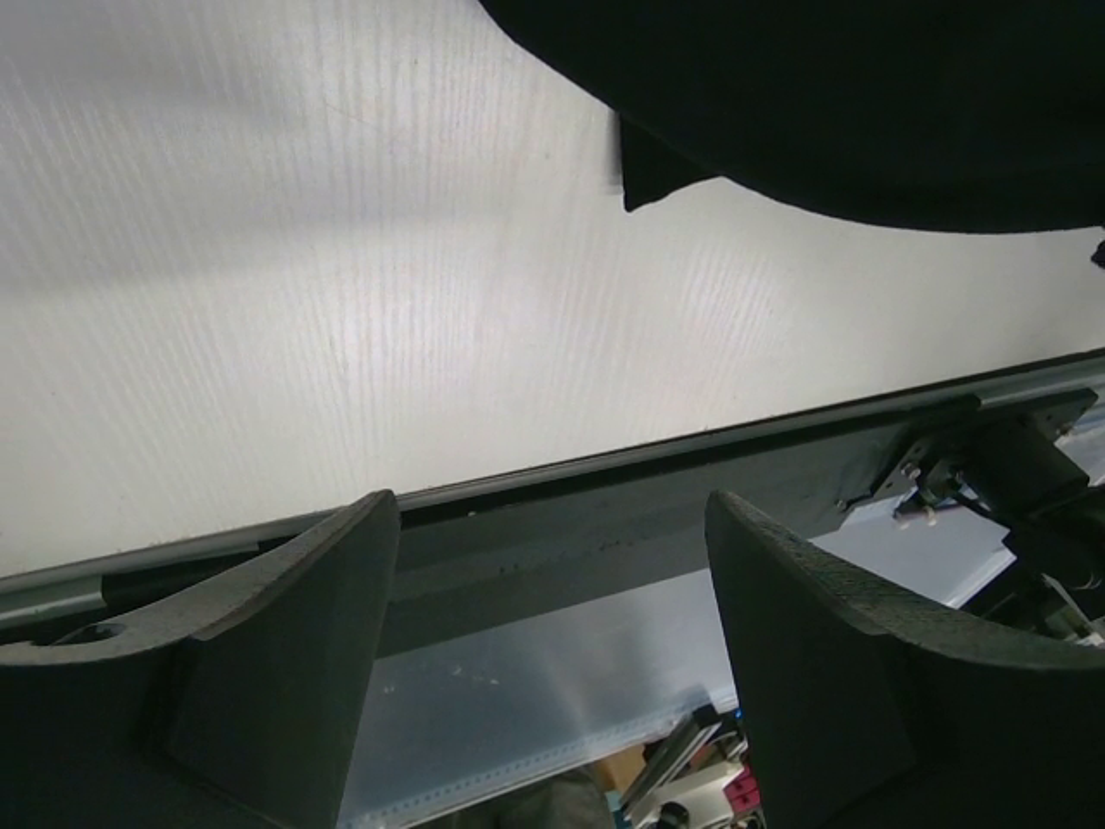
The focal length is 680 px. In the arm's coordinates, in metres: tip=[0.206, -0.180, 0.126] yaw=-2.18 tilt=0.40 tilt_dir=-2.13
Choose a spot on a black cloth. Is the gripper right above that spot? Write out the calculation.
Black cloth: pixel (900, 113)
Going straight down, the gripper lands at: (416, 234)
Offset right in the picture: about 0.166 m
Offset up in the picture: about 0.019 m
Picture right, in the arm's axes = (cos(yaw), sin(yaw)) = (cos(-2.18), sin(-2.18)) = (-0.572, -0.820)
Picture up, in the arm's axes = (-sin(yaw), cos(yaw)) = (0.820, -0.572)
Move = offset right * picture right + offset up * picture up = 0.166 * (-0.572, -0.820) + 0.019 * (0.820, -0.572) = (-0.079, -0.147) m
New position = tip + move = (0.206, -0.180) + (-0.079, -0.147) = (0.127, -0.327) m
Length of the move = sqrt((-0.079)^2 + (-0.147)^2) = 0.167 m
Lined up (within 0.02 m)? 0.167 >= 0.02, so no
